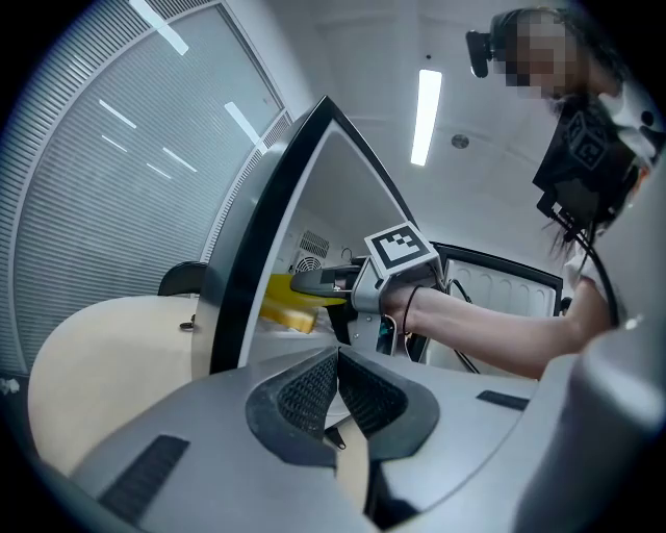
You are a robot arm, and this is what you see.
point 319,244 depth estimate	39.2 centimeters
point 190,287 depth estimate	57.7 centimeters
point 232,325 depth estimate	9.7 centimeters
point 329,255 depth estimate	42.0 centimeters
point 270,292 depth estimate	22.3 centimeters
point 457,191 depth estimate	224.6 centimeters
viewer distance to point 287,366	7.5 centimeters
